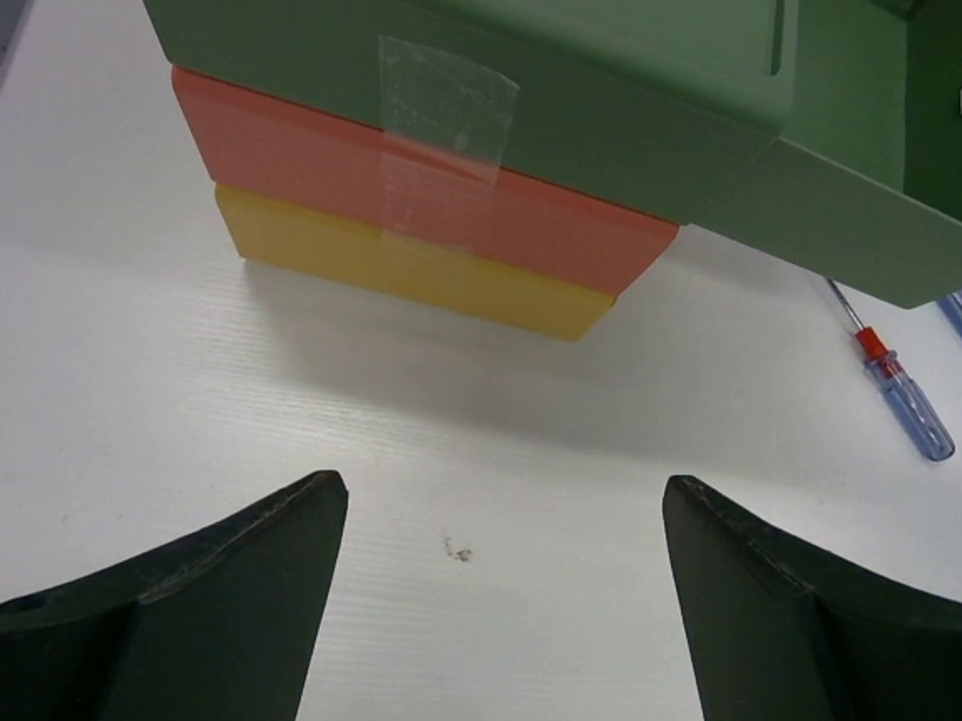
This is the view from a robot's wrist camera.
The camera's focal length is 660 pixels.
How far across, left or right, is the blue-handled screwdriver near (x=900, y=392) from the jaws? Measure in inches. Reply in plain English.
Best guess: 10.1in right.
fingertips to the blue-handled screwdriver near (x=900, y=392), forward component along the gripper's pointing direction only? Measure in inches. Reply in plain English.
Something like 8.2in.
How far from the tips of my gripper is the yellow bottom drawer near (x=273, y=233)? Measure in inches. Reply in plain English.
9.0in.
